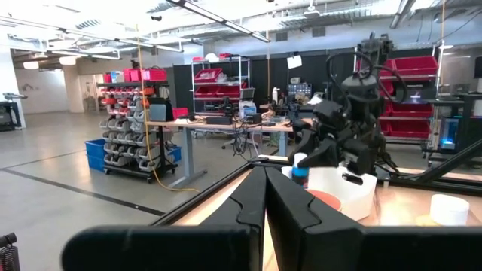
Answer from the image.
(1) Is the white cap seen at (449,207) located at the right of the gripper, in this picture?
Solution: yep
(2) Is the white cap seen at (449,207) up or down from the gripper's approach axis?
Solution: down
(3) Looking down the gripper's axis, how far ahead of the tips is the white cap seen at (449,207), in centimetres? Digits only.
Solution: 9.5
